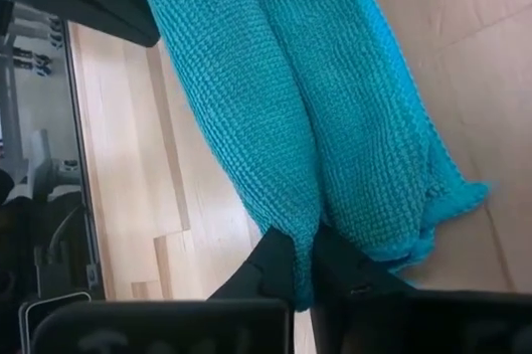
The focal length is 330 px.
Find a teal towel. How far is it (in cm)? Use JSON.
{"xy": [322, 137], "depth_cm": 11.1}
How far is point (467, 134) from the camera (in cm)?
10.0
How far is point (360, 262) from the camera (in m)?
0.073
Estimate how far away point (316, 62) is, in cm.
11.3
